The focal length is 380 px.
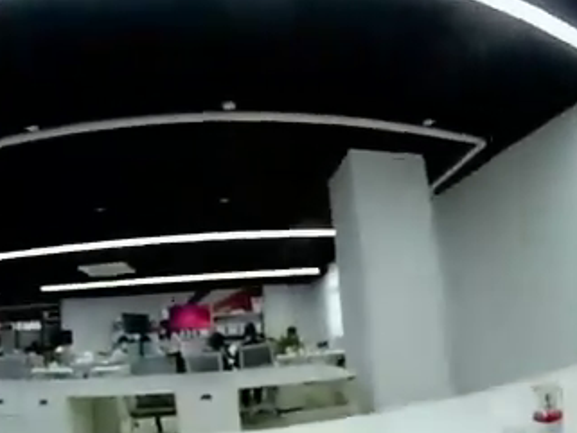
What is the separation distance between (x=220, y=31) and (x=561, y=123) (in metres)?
2.649

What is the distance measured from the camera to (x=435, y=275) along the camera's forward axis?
10.293ft

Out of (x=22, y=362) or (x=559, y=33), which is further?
(x=22, y=362)

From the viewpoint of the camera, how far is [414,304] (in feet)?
9.906

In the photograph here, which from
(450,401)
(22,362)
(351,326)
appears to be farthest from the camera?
(351,326)

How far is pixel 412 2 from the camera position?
198.2 cm

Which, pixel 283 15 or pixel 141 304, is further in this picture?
pixel 141 304

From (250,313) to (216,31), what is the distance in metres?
3.896

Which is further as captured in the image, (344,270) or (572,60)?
(344,270)

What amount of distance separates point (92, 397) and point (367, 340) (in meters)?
2.245

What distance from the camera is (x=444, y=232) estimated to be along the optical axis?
3.907 m

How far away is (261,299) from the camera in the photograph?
17.387ft

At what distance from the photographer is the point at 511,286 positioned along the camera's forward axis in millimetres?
2871

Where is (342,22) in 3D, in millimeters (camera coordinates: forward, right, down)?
(2195, 296, -1255)

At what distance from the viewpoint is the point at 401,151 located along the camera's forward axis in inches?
142.34

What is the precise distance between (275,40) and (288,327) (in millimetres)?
3953

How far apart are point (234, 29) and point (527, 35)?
75.46 inches

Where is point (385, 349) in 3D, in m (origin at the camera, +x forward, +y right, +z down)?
(2.855, 0.776, 1.059)

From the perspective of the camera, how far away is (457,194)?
148.40 inches

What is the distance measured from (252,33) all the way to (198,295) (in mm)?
3800

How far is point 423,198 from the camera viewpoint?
3344 mm

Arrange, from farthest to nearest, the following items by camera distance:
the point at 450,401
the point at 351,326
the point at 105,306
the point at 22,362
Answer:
1. the point at 105,306
2. the point at 351,326
3. the point at 22,362
4. the point at 450,401

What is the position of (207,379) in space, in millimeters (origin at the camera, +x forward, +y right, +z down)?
(2221, -536, 1008)
